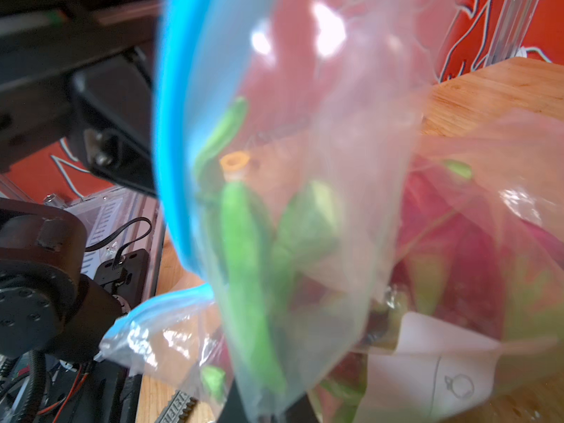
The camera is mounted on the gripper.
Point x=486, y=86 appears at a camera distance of 43.4 centimetres.
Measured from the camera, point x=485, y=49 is 52.6 centimetres away.
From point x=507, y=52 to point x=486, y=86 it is 16.7 centimetres.
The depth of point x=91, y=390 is 20.7 centimetres.
